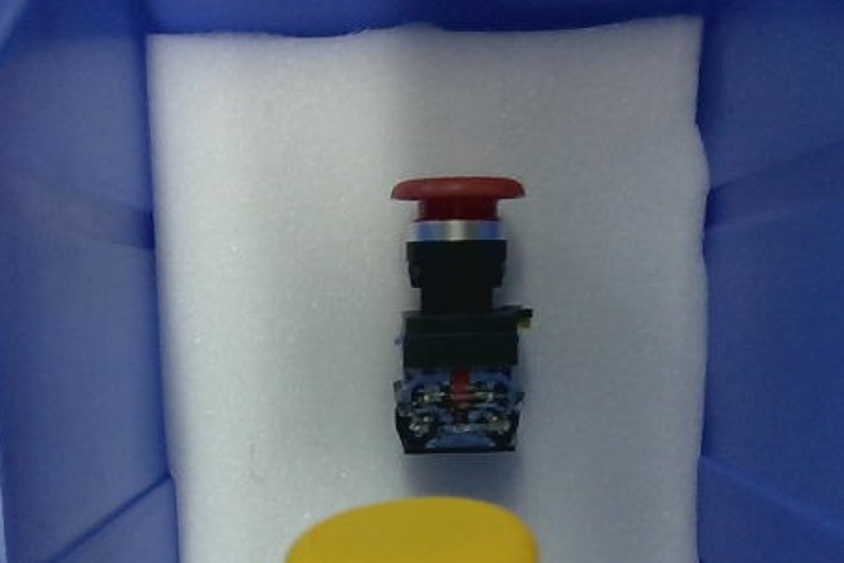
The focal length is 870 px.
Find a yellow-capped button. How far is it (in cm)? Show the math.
Pixel: (409, 562)
Edge pixels: (287, 562), (536, 562)
Apparent size = 536 - 287 = 249 px
Actual size: about 4.3 cm
Distance = focal length * actual size / apparent size = 870 * 4.3 / 249 = 15.0 cm
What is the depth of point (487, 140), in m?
0.260
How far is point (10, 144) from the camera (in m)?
0.182
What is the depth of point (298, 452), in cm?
27.1
